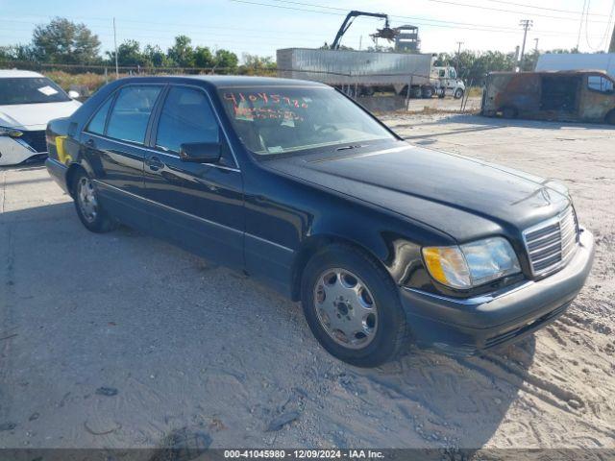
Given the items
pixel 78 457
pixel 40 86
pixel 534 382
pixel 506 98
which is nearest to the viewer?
pixel 78 457

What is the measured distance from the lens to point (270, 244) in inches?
127

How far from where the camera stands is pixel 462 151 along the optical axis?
37.2 feet

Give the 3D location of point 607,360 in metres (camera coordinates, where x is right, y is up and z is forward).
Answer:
(1.86, -0.81, 3.06)

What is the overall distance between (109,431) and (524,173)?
3.21 metres

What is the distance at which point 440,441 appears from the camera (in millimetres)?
2402

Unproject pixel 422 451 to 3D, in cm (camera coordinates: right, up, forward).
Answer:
(54, -105, 234)

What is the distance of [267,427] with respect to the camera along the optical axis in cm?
248

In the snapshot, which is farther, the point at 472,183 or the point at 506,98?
the point at 506,98

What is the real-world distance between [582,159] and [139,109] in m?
9.42

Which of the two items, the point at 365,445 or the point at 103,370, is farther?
the point at 103,370

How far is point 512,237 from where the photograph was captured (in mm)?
2607

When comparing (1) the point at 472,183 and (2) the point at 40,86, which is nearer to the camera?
(1) the point at 472,183

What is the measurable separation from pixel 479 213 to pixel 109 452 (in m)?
2.22

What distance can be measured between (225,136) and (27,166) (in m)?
7.05

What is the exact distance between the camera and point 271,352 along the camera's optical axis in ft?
10.2

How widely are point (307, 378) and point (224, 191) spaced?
4.57 ft

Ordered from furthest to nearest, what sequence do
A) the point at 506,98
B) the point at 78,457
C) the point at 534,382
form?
the point at 506,98 > the point at 534,382 > the point at 78,457

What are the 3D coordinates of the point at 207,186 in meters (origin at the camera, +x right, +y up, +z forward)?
(-0.72, 0.32, 3.56)

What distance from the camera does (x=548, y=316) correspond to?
2.81 metres

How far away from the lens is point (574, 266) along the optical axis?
2930 millimetres

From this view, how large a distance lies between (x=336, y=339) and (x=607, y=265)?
9.71 feet

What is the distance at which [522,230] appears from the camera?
264 cm
